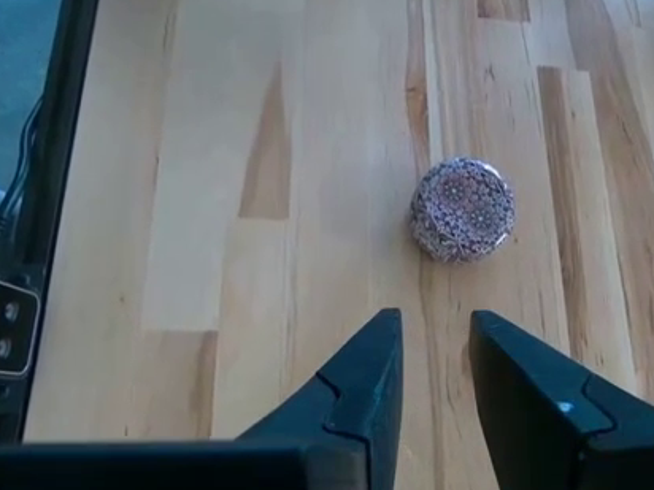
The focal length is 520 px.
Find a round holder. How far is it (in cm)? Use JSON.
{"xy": [461, 205], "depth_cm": 30.8}
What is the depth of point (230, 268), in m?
0.313
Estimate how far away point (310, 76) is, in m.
0.359
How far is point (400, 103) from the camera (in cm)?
36.6
